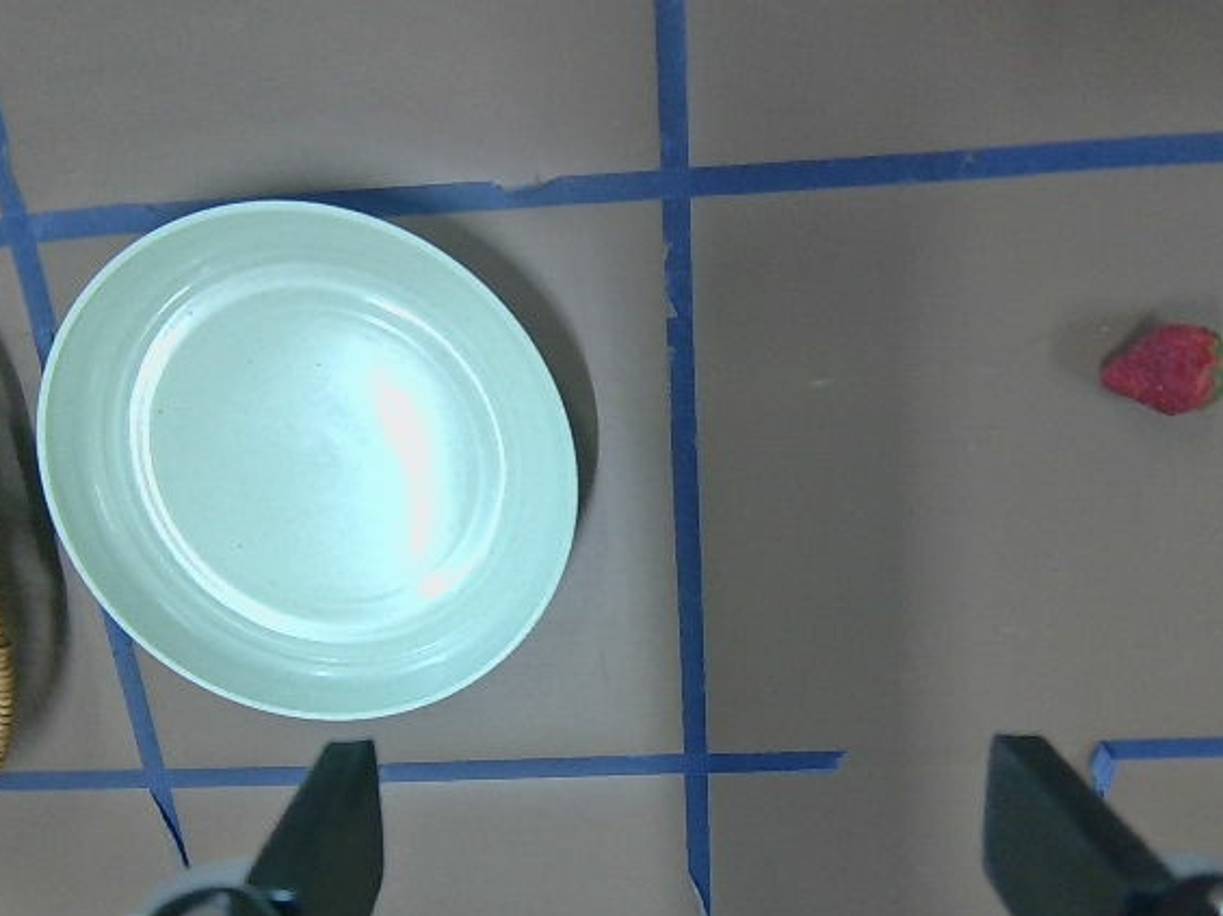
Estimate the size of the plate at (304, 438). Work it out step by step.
Actual span ≈ 19.5 cm
Edge pixels: (111, 263), (503, 655)
Span in the image = √((503 - 111)² + (655 - 263)²) = 554 px
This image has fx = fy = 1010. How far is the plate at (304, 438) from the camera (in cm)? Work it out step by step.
Depth = focal length · actual span / span in the image = 1010 · 19.5 / 554 = 35.6 cm
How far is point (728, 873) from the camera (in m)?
0.451
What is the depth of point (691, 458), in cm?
38.3
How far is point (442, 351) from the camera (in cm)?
36.4
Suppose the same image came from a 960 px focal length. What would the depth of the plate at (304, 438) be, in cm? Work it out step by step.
Depth = focal length · actual span / span in the image = 960 · 19.5 / 554 = 33.8 cm
